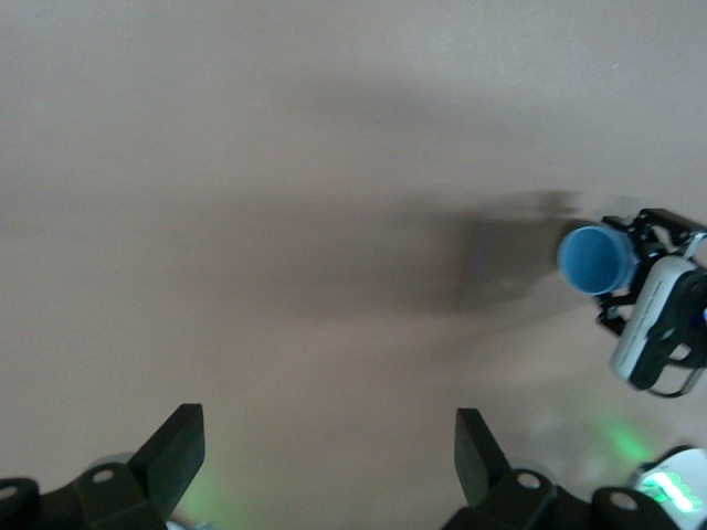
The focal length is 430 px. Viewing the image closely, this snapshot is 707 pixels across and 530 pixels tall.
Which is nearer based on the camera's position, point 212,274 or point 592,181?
point 212,274

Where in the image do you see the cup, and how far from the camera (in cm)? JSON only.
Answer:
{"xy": [594, 260], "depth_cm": 49.6}

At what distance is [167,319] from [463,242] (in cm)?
34.7

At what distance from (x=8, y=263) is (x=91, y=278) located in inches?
2.67

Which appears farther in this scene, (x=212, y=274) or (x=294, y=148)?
(x=212, y=274)

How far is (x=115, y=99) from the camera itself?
357 millimetres

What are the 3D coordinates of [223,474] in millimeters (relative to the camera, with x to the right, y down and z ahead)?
(-185, 284, 590)

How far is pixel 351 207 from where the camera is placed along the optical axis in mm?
456

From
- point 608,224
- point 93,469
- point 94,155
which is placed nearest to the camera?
point 93,469

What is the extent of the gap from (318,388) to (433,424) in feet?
0.678

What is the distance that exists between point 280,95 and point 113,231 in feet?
0.668

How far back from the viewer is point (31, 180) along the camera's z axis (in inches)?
14.50

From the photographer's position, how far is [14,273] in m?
0.400

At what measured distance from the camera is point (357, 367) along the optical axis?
0.560m

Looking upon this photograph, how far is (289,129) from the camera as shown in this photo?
40.3 centimetres

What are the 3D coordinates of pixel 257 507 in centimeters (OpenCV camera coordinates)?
(-14.9, 35.8, 64.0)

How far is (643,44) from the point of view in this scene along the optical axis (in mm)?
455

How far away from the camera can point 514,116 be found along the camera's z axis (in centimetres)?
45.5
